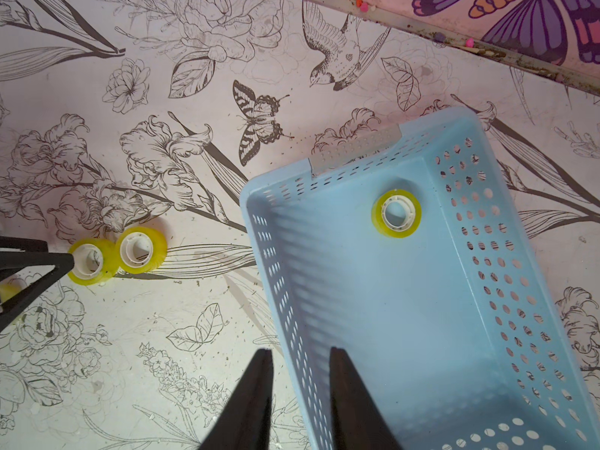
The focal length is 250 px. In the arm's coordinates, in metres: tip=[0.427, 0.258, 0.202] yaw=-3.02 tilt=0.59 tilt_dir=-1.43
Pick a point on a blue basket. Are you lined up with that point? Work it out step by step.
Blue basket: pixel (435, 306)
Where the gripper would land: (304, 293)
Offset right in the picture ≈ 0.144 m
Offset up in the picture ≈ -0.014 m
Picture right, in the arm's axes = (cos(yaw), sin(yaw)) = (cos(-3.02), sin(-3.02)) = (-0.993, -0.121)
Picture up, in the arm's axes = (-sin(yaw), cos(yaw)) = (0.121, -0.993)
Move = offset right × picture right + offset up × picture up = 0.144 × (-0.993, -0.121) + (-0.014) × (0.121, -0.993) = (-0.145, -0.004) m
New position = tip + move = (0.427, 0.258) + (-0.145, -0.004) = (0.282, 0.254) m
Distance to move = √((-0.145)² + (-0.004)²) = 0.145 m
Lined up (within 0.02 m)? 0.145 ≥ 0.02, so no
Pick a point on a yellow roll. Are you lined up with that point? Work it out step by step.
Yellow roll: pixel (142, 242)
Where the gripper would land: (304, 293)
Offset right in the picture ≈ -0.187 m
Offset up in the picture ≈ 0.051 m
Picture right, in the arm's axes = (cos(yaw), sin(yaw)) = (cos(-3.02), sin(-3.02)) = (-0.993, -0.121)
Picture up, in the arm's axes = (-sin(yaw), cos(yaw)) = (0.121, -0.993)
Move = offset right × picture right + offset up × picture up = -0.187 × (-0.993, -0.121) + 0.051 × (0.121, -0.993) = (0.192, -0.028) m
New position = tip + move = (0.427, 0.258) + (0.192, -0.028) = (0.619, 0.230) m
Distance to move = √(0.192² + (-0.028)²) = 0.194 m
Lined up (within 0.02 m)? 0.194 ≥ 0.02, so no
